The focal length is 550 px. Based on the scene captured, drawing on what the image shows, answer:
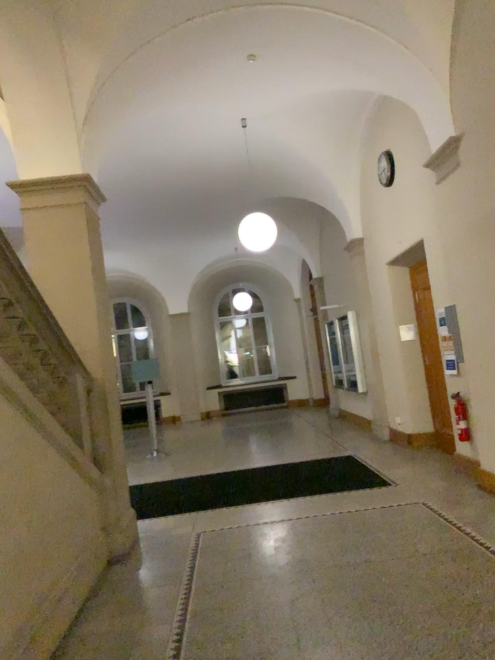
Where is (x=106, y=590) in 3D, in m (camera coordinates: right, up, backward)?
(-0.98, -1.87, -3.84)

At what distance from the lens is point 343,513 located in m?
4.86

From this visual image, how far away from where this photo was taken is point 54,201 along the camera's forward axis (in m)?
4.80

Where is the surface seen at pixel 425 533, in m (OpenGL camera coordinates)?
(1.35, -1.59, -4.15)

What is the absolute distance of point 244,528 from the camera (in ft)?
15.7

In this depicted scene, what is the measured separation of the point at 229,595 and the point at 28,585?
4.12ft

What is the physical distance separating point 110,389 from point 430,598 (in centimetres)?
301

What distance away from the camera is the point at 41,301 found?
391cm

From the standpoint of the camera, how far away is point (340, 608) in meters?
3.16

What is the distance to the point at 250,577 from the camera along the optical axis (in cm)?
375

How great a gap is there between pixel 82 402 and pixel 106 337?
0.66 meters

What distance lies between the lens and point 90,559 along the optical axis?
4.03m

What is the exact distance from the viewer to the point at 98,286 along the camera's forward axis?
4871 millimetres

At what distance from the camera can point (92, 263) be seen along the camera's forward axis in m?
4.91

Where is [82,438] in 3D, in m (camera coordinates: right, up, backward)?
(-1.33, -0.93, -4.45)
